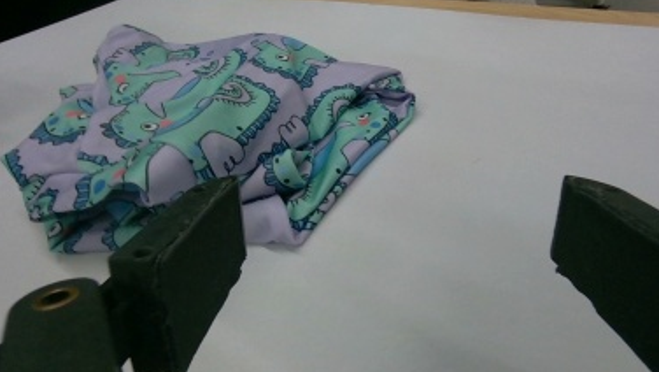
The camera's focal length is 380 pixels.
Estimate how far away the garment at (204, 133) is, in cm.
20.9
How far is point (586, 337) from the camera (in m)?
0.134
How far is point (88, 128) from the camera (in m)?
0.198
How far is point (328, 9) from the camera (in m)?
0.439
